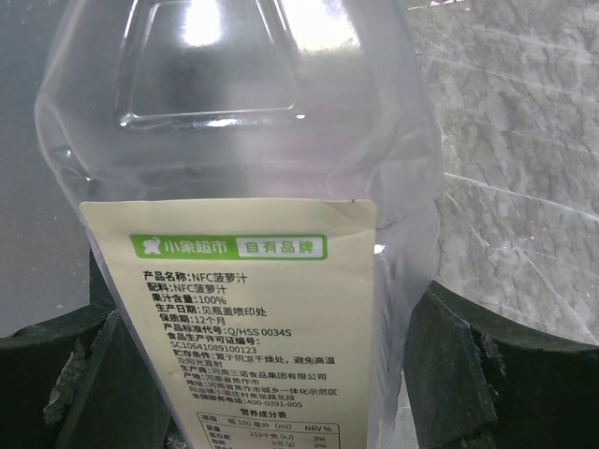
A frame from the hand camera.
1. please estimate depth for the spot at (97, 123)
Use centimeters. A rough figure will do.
Somewhere near 32 cm.
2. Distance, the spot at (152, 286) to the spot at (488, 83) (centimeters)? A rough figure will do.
Just about 26 cm.
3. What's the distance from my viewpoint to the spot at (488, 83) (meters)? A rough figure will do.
The camera is 0.25 m from the spot at (488, 83).
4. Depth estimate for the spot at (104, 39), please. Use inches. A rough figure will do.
13 in.
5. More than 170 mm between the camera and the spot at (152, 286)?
No.
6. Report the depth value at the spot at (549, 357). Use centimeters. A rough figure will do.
It's roughly 5 cm from the lens.
